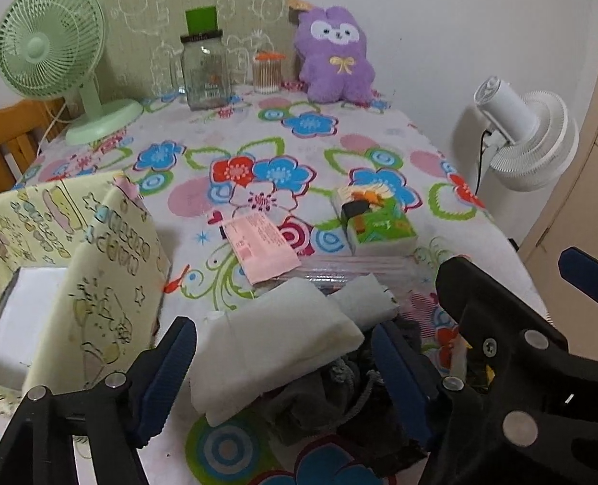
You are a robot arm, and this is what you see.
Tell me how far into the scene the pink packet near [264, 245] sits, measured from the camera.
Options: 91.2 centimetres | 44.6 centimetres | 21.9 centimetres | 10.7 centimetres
21.9 centimetres
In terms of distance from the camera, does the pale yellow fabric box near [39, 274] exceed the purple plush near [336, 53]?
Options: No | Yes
No
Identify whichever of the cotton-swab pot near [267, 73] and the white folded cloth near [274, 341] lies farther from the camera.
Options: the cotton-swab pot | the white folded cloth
the cotton-swab pot
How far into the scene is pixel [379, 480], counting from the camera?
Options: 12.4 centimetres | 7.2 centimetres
12.4 centimetres
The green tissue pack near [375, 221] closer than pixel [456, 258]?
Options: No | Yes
No
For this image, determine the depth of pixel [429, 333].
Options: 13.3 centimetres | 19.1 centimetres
19.1 centimetres
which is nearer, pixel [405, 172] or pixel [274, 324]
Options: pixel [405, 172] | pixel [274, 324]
pixel [274, 324]
